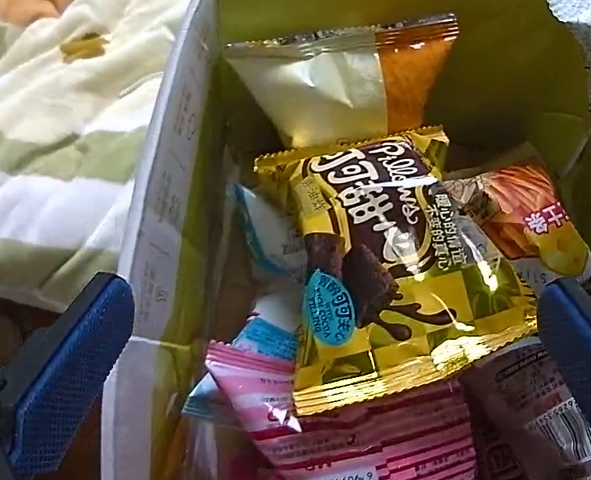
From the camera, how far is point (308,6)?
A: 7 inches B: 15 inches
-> A: 7 inches
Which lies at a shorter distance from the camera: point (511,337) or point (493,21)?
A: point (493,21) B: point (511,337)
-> B: point (511,337)
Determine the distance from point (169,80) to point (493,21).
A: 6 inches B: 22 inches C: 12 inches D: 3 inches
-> A: 6 inches
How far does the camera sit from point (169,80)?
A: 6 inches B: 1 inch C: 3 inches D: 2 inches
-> A: 6 inches
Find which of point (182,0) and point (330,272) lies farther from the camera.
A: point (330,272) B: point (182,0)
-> B: point (182,0)
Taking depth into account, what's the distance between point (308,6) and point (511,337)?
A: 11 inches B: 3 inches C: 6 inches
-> C: 6 inches
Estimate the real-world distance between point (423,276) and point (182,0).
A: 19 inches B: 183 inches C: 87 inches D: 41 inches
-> A: 19 inches
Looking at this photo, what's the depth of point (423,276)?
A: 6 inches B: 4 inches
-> A: 6 inches
